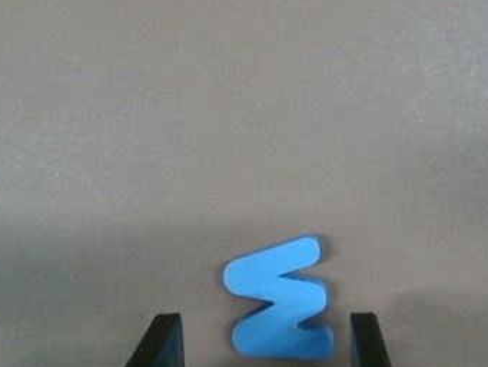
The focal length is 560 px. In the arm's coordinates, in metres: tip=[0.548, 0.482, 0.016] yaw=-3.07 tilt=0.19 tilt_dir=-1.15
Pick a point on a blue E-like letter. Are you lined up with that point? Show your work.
Blue E-like letter: pixel (272, 333)
Spot straight below the gripper: (270, 326)
Offset right in the picture ~ 0.001 m
Offset up in the picture ~ -0.002 m
Picture right, in the arm's axes = (cos(yaw), sin(yaw)) = (cos(-3.07), sin(-3.07)) = (-0.997, -0.072)
Picture up, in the arm's axes = (-sin(yaw), cos(yaw)) = (0.072, -0.997)
Move = offset right * picture right + offset up * picture up = 0.001 * (-0.997, -0.072) + (-0.002) * (0.072, -0.997) = (-0.001, 0.002) m
Target = tip + move = (0.548, 0.482) + (-0.001, 0.002) = (0.547, 0.484) m
Length of the move = sqrt((-0.001)**2 + 0.002**2) = 0.002 m
Lined up (within 0.02 m)? 0.002 < 0.02, so yes
